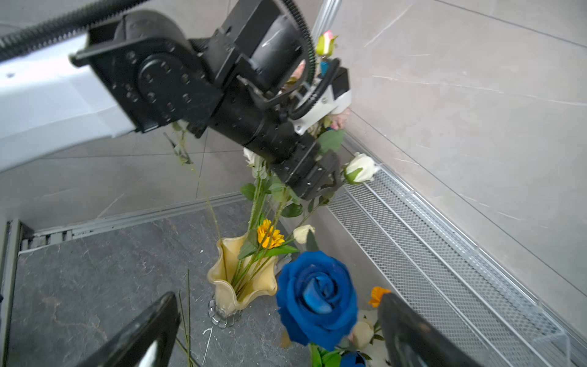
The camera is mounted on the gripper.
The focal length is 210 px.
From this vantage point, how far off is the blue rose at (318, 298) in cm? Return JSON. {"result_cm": 16.1}
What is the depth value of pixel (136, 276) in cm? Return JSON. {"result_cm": 52.8}
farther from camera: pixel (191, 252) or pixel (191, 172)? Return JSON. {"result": "pixel (191, 172)"}
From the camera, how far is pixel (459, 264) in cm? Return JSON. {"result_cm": 42.7}
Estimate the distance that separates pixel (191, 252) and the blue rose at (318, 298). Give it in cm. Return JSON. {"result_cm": 56.1}
